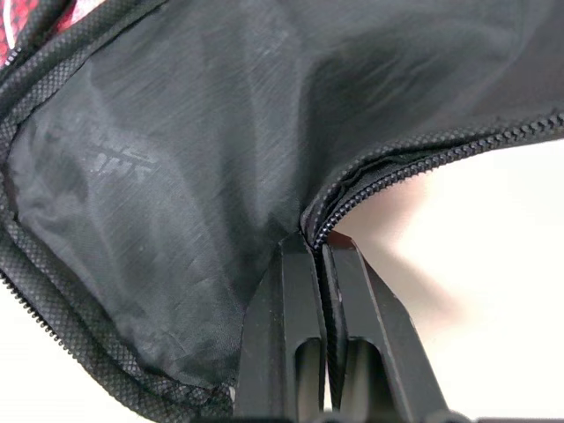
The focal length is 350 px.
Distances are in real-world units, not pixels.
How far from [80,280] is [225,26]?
0.084 metres

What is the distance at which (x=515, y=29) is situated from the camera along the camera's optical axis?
0.094 m

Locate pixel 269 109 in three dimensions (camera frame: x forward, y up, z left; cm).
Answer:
(9.1, 2.7, 0.2)

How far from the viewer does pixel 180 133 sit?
0.309 ft

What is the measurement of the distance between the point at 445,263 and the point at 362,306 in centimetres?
5.5

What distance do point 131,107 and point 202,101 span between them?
0.068 feet

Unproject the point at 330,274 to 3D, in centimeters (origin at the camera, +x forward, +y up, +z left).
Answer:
(7.2, -1.3, -1.1)

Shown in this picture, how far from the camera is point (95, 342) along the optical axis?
0.318ft

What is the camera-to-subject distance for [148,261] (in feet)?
0.319

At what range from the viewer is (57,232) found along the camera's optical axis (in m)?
0.104

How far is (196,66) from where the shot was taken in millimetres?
94

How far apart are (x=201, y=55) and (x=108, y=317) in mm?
79

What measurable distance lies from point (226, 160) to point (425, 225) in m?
0.062

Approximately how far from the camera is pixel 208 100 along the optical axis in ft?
0.307

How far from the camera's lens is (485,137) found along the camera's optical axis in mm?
76

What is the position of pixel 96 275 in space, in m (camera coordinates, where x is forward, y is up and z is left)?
(0.101, -0.019, 0.053)

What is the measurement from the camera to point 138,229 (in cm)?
9.7

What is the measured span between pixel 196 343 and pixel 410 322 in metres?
0.059
